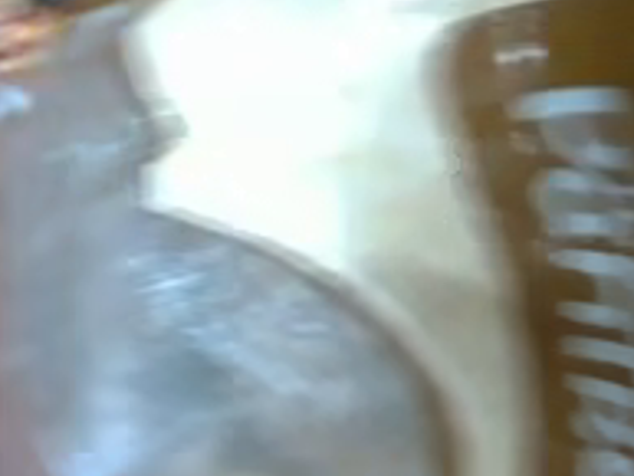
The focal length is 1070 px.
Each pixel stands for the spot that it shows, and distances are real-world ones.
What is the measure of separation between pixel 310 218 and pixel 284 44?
1.31 inches

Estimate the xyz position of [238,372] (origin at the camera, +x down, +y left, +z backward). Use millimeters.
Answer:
(27, 15, -228)

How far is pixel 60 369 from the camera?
263 millimetres

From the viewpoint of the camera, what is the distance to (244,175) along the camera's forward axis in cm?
21.5

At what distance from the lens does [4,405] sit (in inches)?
10.92

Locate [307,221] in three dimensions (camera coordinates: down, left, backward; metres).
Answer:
(-0.003, 0.001, -0.209)

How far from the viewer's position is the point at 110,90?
0.744 feet

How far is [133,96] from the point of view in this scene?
22.4 cm

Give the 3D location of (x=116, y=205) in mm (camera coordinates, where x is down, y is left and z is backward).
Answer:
(-7, 40, -236)

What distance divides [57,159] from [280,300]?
0.06 m

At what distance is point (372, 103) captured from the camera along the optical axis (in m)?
0.20

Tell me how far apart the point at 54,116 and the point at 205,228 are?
4.4 cm

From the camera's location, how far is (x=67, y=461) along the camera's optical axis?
27.2 centimetres

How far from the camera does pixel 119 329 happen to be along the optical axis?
24.6 centimetres

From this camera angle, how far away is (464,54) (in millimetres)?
185
